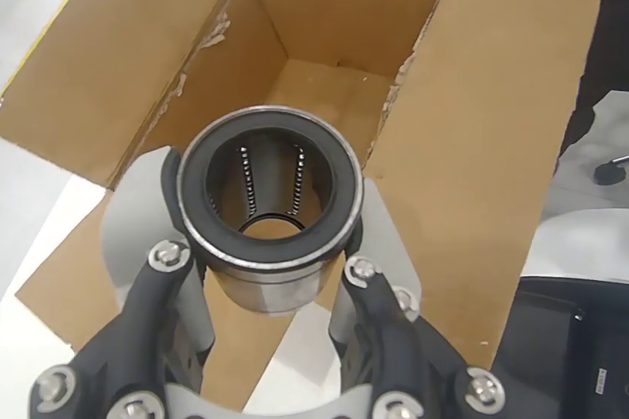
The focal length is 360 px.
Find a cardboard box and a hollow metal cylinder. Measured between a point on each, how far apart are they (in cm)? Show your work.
Cardboard box: pixel (449, 84), depth ≈ 25.7 cm
Hollow metal cylinder: pixel (269, 181), depth ≈ 13.6 cm
Difference across the image ≈ 14.6 cm
Depth difference = 25.7 - 13.6 = 12.1 cm
Total distance = √(difference across the image² + depth difference²) = √(14.6² + 12.1²) = 19.0 cm
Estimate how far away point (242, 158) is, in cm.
12.1
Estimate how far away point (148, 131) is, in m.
0.38
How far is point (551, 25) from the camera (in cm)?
22.9
